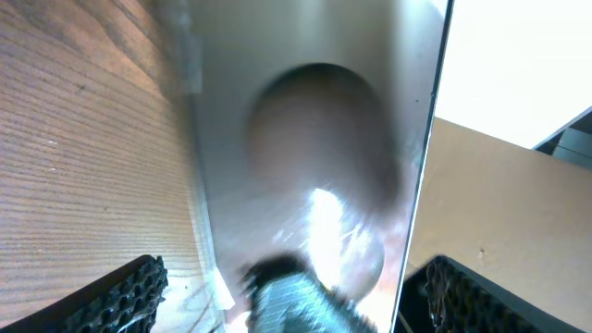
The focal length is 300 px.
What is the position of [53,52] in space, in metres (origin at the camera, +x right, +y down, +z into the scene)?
(-0.126, -0.059, 0.153)

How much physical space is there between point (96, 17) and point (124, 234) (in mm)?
165

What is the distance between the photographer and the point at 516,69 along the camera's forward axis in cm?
53.2

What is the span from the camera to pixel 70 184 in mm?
191

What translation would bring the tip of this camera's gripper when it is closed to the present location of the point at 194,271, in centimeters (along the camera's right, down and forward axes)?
(-12.5, 9.3, 26.8)

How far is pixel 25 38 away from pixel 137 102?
0.221 ft

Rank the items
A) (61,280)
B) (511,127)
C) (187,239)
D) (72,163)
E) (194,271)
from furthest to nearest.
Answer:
1. (511,127)
2. (194,271)
3. (187,239)
4. (61,280)
5. (72,163)

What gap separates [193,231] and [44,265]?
13.9 cm

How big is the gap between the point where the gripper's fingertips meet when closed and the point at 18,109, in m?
0.166

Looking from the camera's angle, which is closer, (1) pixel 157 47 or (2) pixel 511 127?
(1) pixel 157 47

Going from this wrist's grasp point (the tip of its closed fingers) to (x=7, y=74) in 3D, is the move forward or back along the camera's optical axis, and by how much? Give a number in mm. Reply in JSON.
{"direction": "forward", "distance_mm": 48}

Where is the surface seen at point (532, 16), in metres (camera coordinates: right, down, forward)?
(0.330, -0.212, 0.419)

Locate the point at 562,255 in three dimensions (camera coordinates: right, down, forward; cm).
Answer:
(60.1, 20.2, 67.6)

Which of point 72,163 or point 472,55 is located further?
point 472,55

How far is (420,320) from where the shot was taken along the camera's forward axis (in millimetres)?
163

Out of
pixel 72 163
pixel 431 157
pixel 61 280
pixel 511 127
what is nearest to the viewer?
pixel 72 163

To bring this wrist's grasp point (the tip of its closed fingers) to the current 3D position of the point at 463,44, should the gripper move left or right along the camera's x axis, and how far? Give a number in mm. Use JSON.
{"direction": "right", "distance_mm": 303}

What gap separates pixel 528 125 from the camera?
670 millimetres

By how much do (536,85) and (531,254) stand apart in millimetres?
403

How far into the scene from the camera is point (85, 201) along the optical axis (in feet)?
0.672

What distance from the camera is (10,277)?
0.610 feet

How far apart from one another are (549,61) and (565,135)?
1.022 ft

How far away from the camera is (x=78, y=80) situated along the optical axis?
168 millimetres

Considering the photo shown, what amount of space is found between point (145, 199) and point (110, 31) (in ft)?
0.433

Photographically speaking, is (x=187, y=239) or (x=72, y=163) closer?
(x=72, y=163)

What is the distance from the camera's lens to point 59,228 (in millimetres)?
198

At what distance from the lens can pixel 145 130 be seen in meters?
0.220
